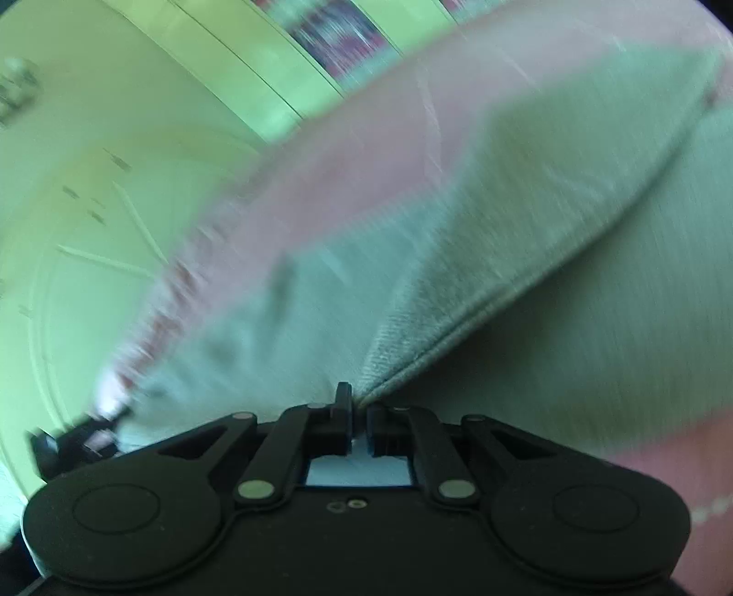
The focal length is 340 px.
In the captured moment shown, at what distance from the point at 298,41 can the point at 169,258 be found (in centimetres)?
143.3

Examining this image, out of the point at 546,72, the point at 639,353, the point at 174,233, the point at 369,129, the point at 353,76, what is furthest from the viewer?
the point at 353,76

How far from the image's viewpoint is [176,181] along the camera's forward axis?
1.312 meters

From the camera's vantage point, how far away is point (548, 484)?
0.180ft

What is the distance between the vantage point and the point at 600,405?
0.117 m

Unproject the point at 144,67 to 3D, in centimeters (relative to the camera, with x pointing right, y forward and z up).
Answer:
(-120.6, 126.3, 137.5)

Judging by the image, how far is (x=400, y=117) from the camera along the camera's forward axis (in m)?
0.525

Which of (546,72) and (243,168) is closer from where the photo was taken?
(546,72)

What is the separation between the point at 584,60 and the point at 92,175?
151.6 cm

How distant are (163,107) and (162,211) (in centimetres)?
68.3

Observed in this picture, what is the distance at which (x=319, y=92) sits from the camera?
1.689 m

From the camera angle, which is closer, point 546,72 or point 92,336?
point 546,72

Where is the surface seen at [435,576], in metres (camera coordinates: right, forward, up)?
(0.011, 0.037, -0.037)

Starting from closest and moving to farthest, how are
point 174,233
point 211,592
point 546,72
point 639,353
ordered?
point 211,592, point 639,353, point 546,72, point 174,233

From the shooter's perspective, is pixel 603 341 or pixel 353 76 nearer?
pixel 603 341

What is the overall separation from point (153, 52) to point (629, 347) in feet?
7.903

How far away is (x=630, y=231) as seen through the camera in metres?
0.134

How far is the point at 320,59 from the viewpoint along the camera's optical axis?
1525mm

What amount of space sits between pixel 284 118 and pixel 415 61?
1308 millimetres

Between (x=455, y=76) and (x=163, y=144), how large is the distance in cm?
141.0

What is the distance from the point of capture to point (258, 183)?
40.11 inches

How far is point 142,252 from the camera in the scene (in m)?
1.104

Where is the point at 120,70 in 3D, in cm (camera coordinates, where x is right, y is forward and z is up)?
(-126.2, 112.8, 127.9)
